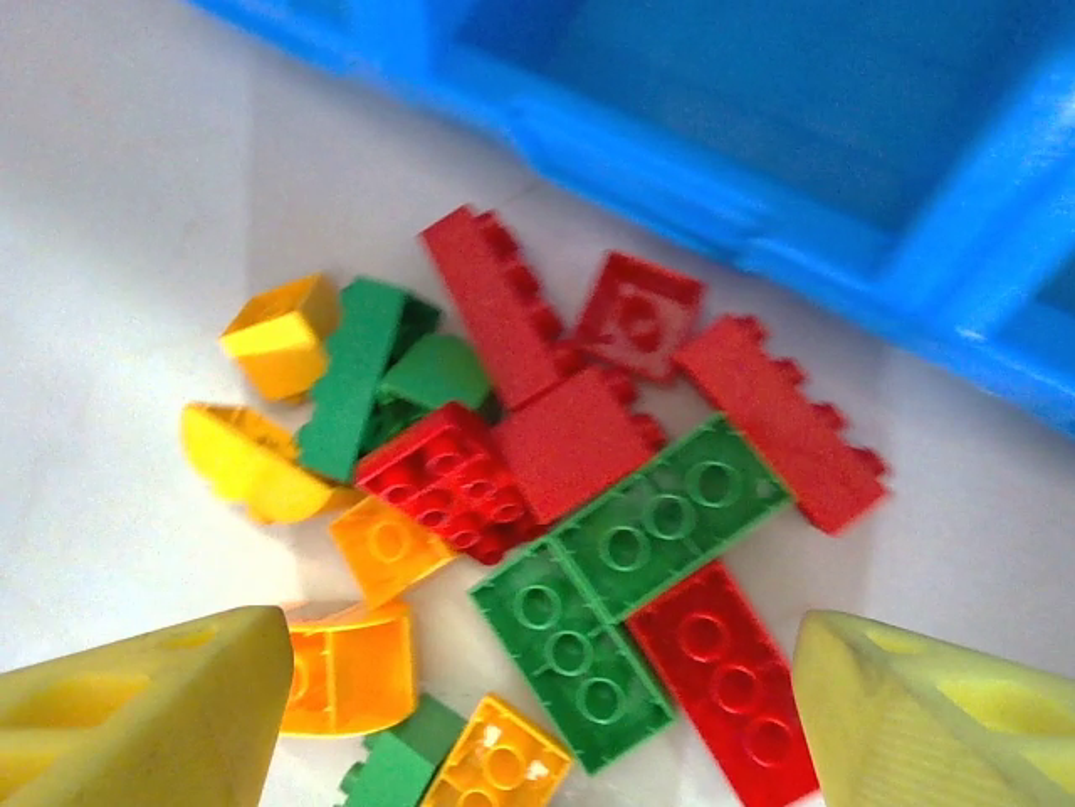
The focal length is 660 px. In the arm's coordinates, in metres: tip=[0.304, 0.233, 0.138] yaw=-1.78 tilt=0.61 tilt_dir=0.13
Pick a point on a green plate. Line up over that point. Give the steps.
Green plate: at (672, 513)
Spot straight below the gripper: (622, 553)
Error right in the picture: about 0.015 m
Error up in the picture: about 0.011 m
Picture right, in the arm's axes = (cos(yaw), sin(yaw)) = (cos(-1.78), sin(-1.78)) = (-0.208, -0.978)
Picture up, in the arm's axes = (-sin(yaw), cos(yaw)) = (0.978, -0.208)
Move = error right * picture right + error up * picture up = 0.015 * (-0.208, -0.978) + 0.011 * (0.978, -0.208) = (0.008, -0.017) m
Target = tip + move = (0.304, 0.233) + (0.008, -0.017) = (0.312, 0.216) m
Distance to move = sqrt(0.008^2 + (-0.017)^2) = 0.019 m
Lined up already (within 0.02 m)? 0.019 < 0.02, so yes
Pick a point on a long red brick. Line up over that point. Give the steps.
Long red brick: at (781, 422)
Spot straight below the gripper: (622, 553)
Error right in the picture: about 0.044 m
Error up in the picture: about 0.037 m
Picture right, in the arm's axes = (cos(yaw), sin(yaw)) = (cos(-1.78), sin(-1.78)) = (-0.208, -0.978)
Picture up, in the arm's axes = (-sin(yaw), cos(yaw)) = (0.978, -0.208)
Move = error right * picture right + error up * picture up = 0.044 * (-0.208, -0.978) + 0.037 * (0.978, -0.208) = (0.027, -0.051) m
Target = tip + move = (0.304, 0.233) + (0.027, -0.051) = (0.331, 0.182) m
Distance to move = sqrt(0.027^2 + (-0.051)^2) = 0.058 m
Lined up already (within 0.02 m)? 0.058 >= 0.02, so no
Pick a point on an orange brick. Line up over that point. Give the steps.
Orange brick: at (388, 545)
Spot straight below the gripper: (622, 553)
Error right in the picture: about -0.075 m
Error up in the picture: about 0.000 m
Picture right, in the arm's axes = (cos(yaw), sin(yaw)) = (cos(-1.78), sin(-1.78)) = (-0.208, -0.978)
Picture up, in the arm's axes = (-sin(yaw), cos(yaw)) = (0.978, -0.208)
Move = error right * picture right + error up * picture up = -0.075 * (-0.208, -0.978) + 0.000 * (0.978, -0.208) = (0.016, 0.073) m
Target = tip + move = (0.304, 0.233) + (0.016, 0.073) = (0.320, 0.306) m
Distance to move = sqrt(0.016^2 + 0.073^2) = 0.075 m
Lined up already (within 0.02 m)? 0.075 >= 0.02, so no
